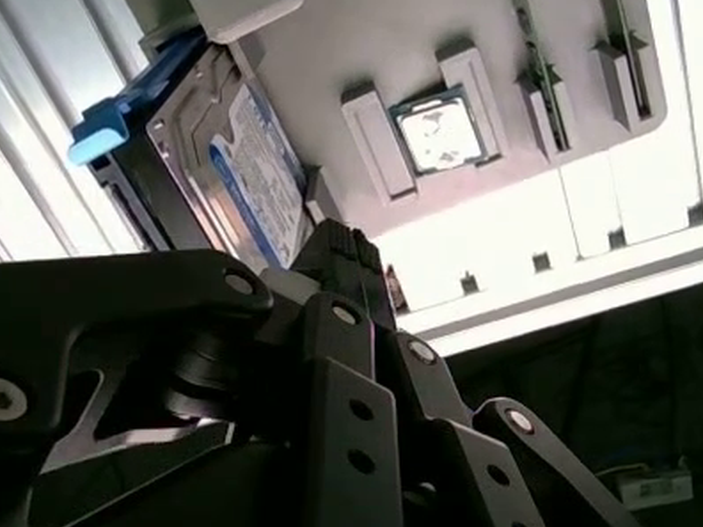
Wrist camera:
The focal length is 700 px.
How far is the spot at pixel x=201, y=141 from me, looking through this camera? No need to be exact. 225 mm
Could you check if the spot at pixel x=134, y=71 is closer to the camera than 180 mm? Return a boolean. false
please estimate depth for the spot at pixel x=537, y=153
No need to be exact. 351 mm
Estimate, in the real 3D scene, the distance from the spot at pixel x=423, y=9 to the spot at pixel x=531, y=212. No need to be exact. 120 mm
